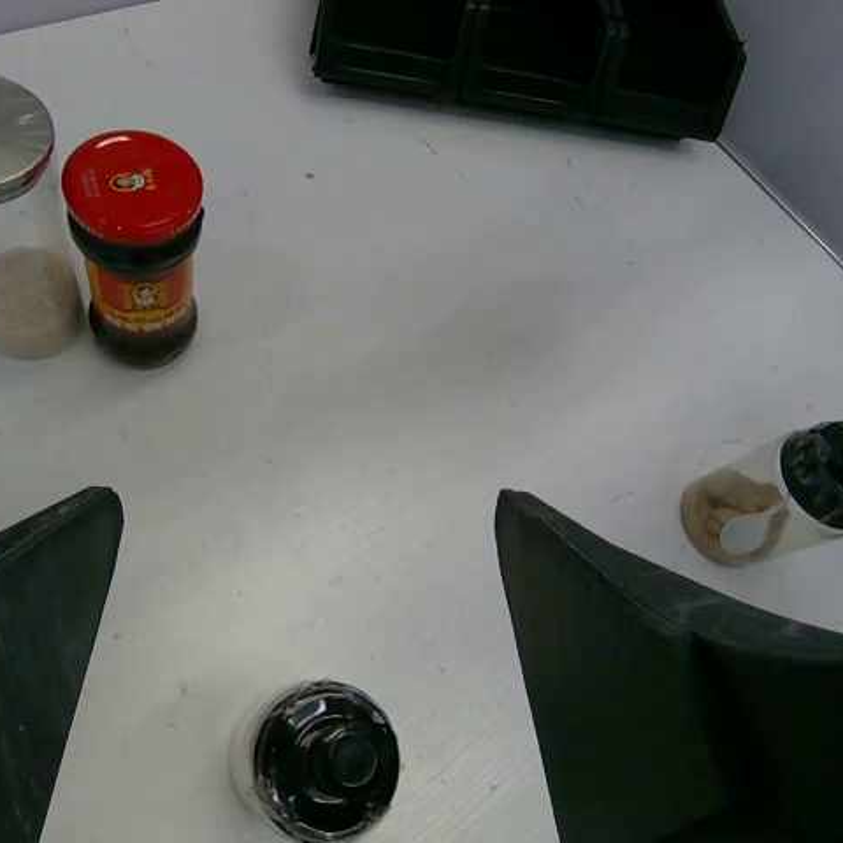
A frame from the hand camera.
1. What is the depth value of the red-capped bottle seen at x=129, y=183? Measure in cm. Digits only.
32.7
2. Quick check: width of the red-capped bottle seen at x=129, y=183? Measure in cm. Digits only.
5.6
